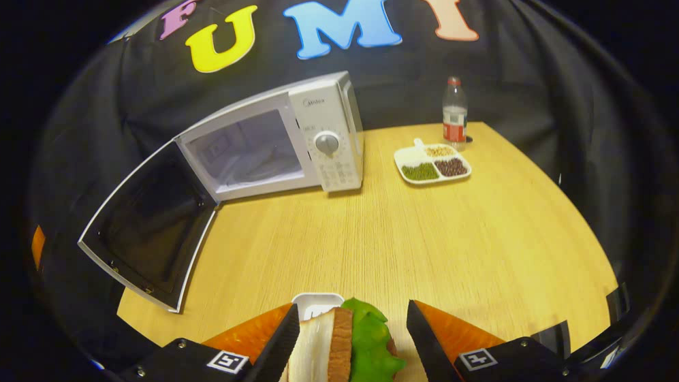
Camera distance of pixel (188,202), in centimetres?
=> 43.2 cm
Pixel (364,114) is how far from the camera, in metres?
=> 0.710 m
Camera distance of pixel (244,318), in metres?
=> 0.259 m
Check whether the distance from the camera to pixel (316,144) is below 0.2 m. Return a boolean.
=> false
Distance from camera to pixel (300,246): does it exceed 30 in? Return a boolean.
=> false
